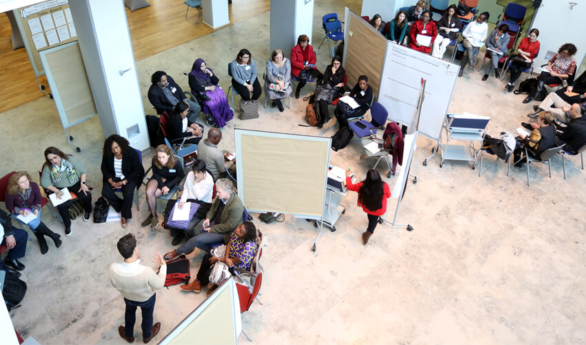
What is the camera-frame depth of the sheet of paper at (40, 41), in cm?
868.8
